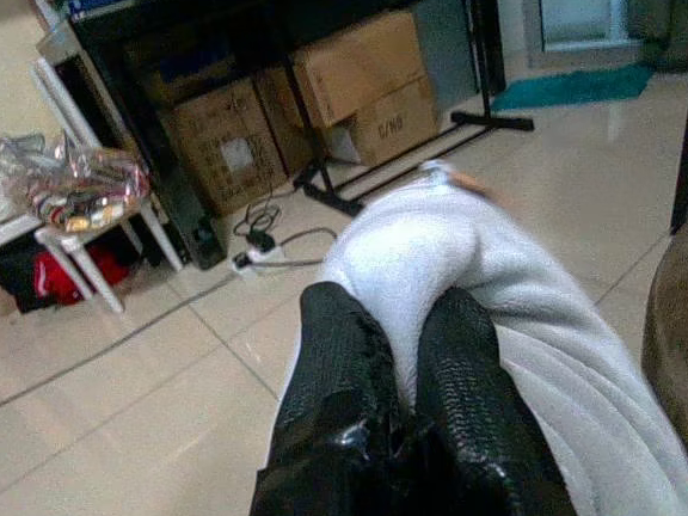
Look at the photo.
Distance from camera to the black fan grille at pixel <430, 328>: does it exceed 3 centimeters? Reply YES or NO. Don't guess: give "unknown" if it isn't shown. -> unknown
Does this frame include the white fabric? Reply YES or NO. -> YES.
